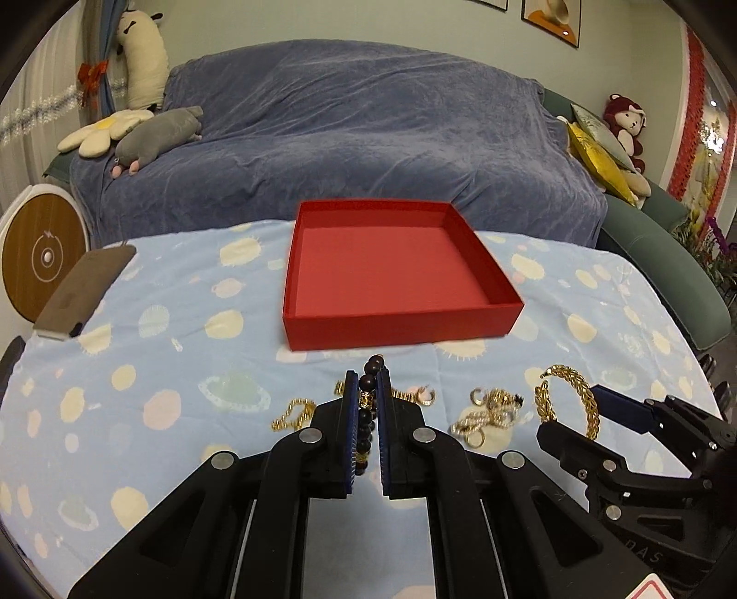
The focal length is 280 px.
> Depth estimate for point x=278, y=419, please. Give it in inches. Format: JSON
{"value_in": 8.5}
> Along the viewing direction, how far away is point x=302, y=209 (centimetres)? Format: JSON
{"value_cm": 40.4}
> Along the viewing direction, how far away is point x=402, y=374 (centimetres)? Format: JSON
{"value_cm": 26.0}
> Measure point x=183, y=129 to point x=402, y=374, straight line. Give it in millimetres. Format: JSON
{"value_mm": 1274}
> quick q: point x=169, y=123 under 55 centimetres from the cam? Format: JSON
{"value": false}
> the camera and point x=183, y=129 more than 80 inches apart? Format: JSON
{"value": false}
